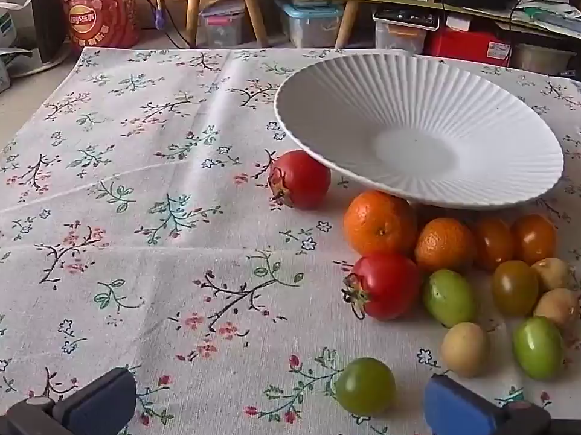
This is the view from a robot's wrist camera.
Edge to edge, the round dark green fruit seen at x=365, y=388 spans 2.7 centimeters.
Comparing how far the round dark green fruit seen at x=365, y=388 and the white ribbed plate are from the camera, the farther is the white ribbed plate.
